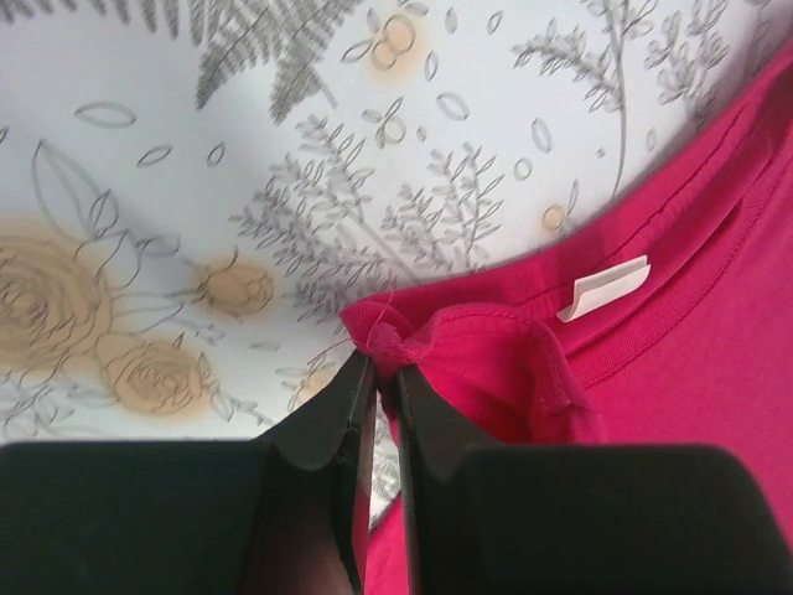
Relative to the fingertips, is the white label or the fabric at pixel (684, 360) nearer?
=> the white label
